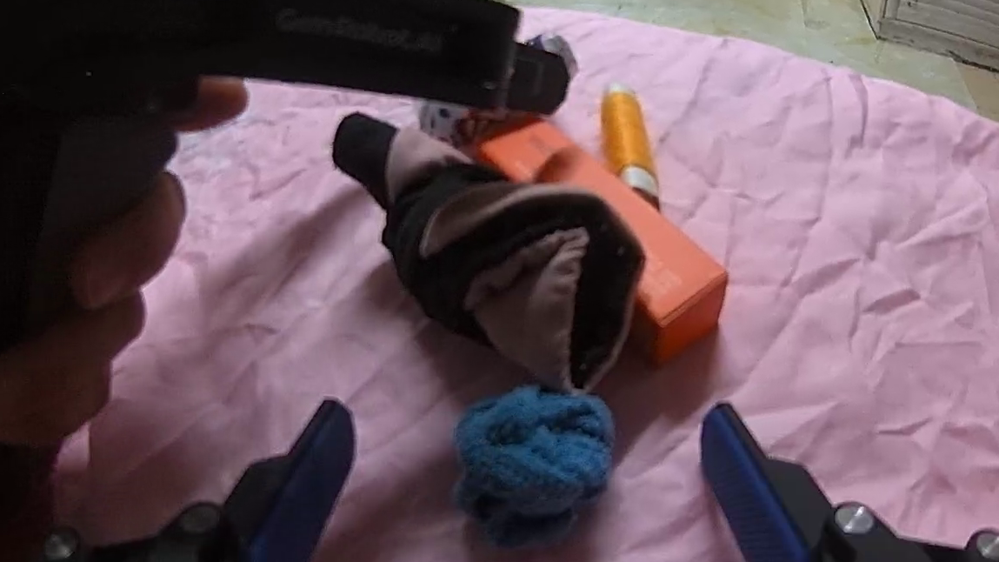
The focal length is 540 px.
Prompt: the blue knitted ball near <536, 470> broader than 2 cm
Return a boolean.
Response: true

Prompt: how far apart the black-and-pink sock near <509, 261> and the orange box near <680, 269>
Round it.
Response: 4 cm

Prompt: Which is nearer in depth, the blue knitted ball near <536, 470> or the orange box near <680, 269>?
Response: the blue knitted ball

